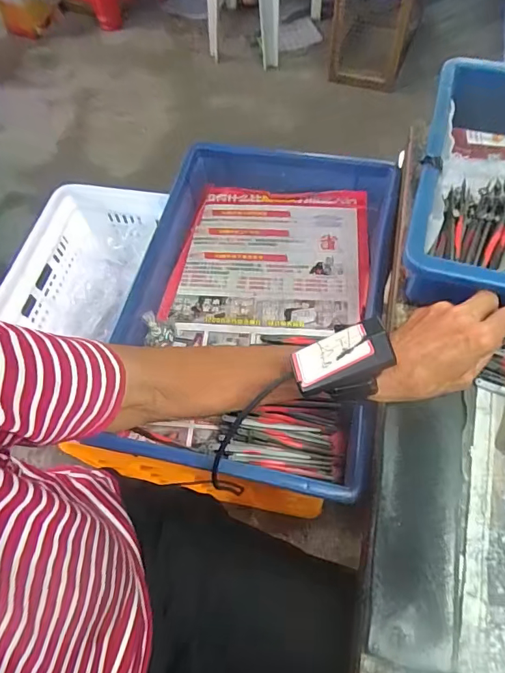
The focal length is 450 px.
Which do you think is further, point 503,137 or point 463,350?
point 503,137

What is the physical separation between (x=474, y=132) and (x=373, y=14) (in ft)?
3.864

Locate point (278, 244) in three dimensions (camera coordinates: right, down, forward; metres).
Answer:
(0.035, -0.126, 0.610)

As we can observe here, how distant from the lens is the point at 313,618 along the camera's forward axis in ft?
1.203

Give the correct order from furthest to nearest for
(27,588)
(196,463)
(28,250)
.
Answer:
(28,250)
(196,463)
(27,588)

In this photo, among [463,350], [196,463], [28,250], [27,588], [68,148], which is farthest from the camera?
[68,148]

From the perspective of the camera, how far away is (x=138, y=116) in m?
1.433

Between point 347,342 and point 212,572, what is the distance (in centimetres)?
24.5

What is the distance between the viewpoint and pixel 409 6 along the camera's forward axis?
135.8cm

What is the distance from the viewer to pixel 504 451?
36.2 cm

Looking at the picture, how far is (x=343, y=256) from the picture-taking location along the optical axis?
58.9cm

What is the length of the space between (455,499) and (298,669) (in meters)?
0.190

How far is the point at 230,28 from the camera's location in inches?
61.45

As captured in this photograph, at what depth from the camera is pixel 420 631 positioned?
0.300 m

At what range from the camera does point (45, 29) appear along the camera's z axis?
63.28 inches

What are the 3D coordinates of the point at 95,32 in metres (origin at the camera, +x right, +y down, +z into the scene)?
(-0.563, -1.094, 1.601)

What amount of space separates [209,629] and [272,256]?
16.71 inches

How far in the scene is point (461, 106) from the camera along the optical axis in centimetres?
50.0

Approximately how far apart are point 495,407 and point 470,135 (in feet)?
1.088

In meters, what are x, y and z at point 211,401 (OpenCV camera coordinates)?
(-0.032, 0.052, 0.356)

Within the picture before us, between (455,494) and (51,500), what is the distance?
28.9 centimetres

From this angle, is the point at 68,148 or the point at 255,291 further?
the point at 68,148

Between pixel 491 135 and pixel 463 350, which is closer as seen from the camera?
pixel 463 350
